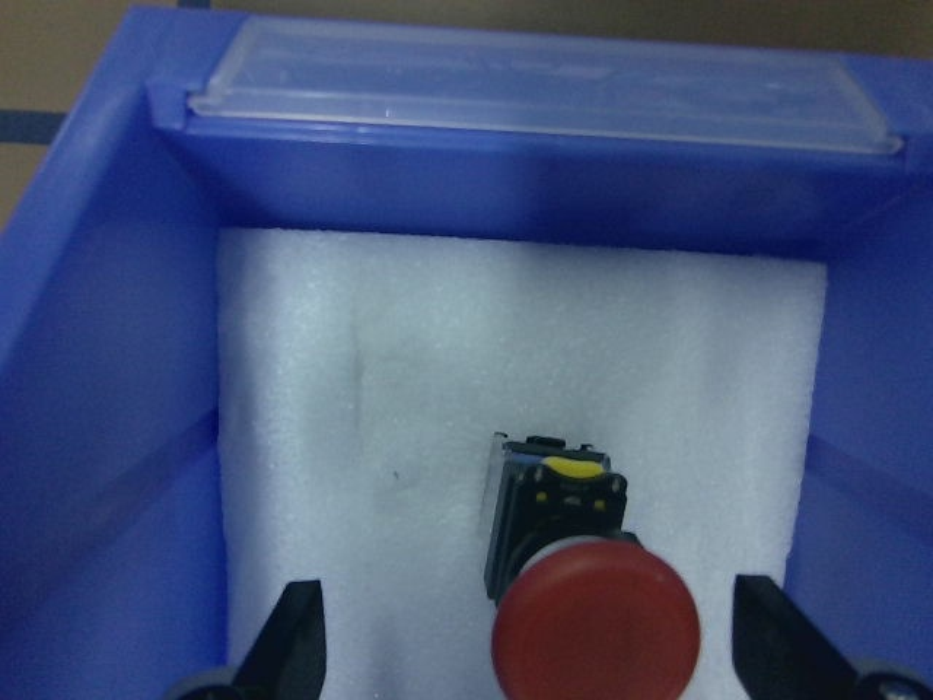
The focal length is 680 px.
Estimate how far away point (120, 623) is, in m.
0.145
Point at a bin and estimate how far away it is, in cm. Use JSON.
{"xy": [477, 134], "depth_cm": 14.7}
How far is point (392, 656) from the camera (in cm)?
20.3
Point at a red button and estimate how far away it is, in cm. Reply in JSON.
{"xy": [598, 623], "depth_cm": 12.1}
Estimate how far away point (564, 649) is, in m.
0.121
